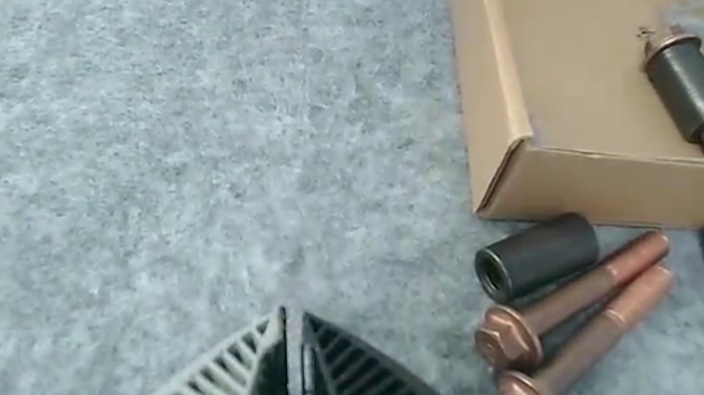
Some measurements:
> How wide is the black sleeve from the gripper's point of view? Roughly is fine.
2 centimetres
> What would a ruler say the black sleeve is, lengthwise? Roughly is fine.
4 centimetres
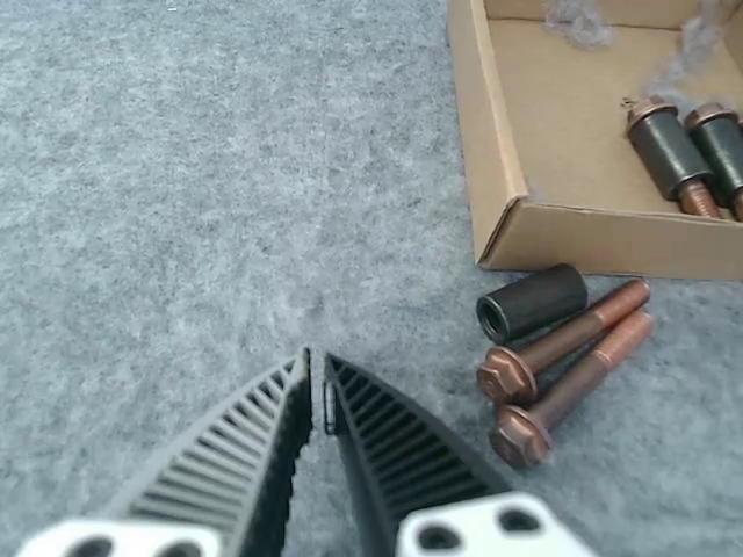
> How wide is the loose sleeve from the gripper's point of view? Roughly is fine.
2 centimetres
> What would a ruler say the loose sleeve is, lengthwise? Roughly is fine.
4 centimetres
